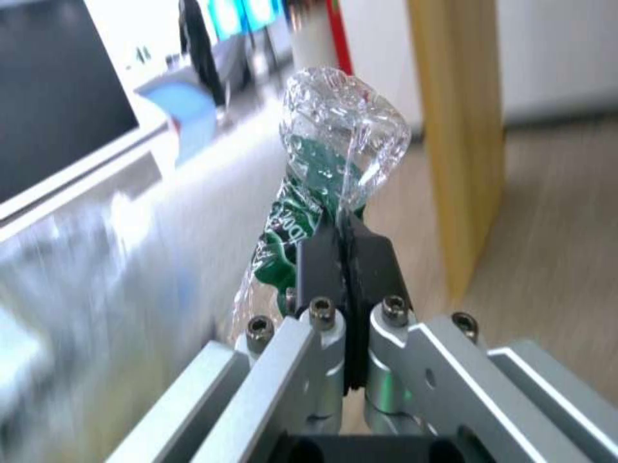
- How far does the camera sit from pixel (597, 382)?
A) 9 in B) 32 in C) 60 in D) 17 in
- D
